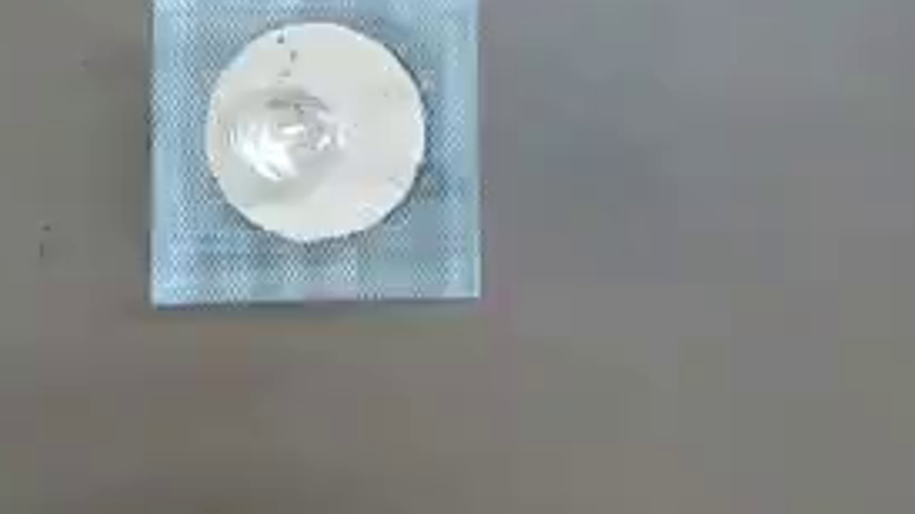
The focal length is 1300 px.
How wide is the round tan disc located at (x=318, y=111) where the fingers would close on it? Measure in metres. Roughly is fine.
Approx. 0.08 m.
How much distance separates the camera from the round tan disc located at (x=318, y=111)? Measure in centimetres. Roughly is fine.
Approx. 49 cm.
